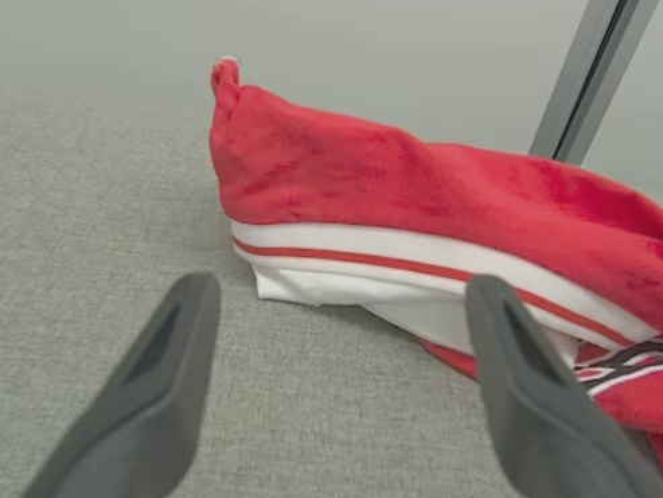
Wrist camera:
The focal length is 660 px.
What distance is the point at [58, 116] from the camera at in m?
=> That's 0.359 m.
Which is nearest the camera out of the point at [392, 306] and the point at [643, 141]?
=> Looks like the point at [392, 306].
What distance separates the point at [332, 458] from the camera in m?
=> I'd say 0.195 m.
